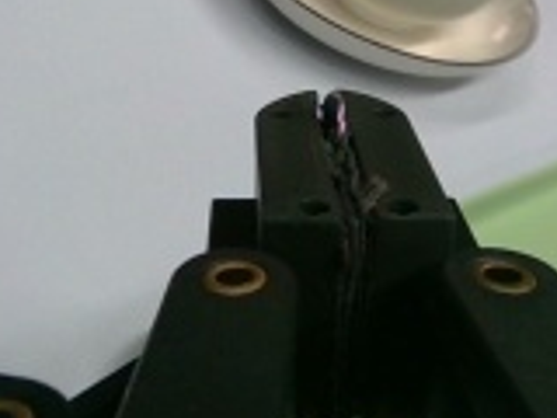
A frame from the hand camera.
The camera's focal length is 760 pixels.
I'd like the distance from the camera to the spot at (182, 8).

The estimated depth of the spot at (182, 8) from the camera is 376 millimetres.

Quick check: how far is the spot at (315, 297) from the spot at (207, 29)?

The spot at (315, 297) and the spot at (207, 29) are 306 millimetres apart.

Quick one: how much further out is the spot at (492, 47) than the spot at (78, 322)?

The distance from the camera to the spot at (492, 47) exceeds that to the spot at (78, 322) by 153 millimetres.

